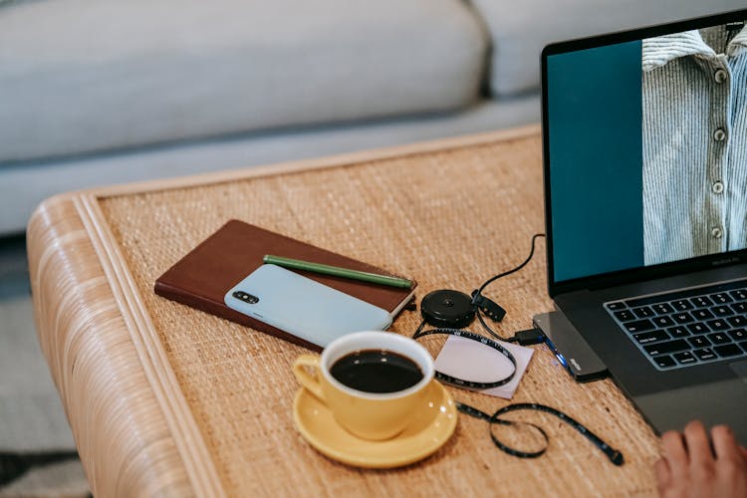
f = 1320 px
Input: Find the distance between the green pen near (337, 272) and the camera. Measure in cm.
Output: Depth: 117.2 centimetres.
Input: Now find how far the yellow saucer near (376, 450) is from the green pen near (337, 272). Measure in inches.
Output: I'd say 8.7 inches.
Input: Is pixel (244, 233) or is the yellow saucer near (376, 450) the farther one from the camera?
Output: Farther: pixel (244, 233)
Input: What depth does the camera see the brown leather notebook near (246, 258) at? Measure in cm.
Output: Roughly 118.9 centimetres from the viewpoint.
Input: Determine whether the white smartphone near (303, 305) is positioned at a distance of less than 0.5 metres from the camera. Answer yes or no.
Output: No.
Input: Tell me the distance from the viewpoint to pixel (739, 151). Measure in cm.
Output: Roughly 117.5 centimetres from the viewpoint.
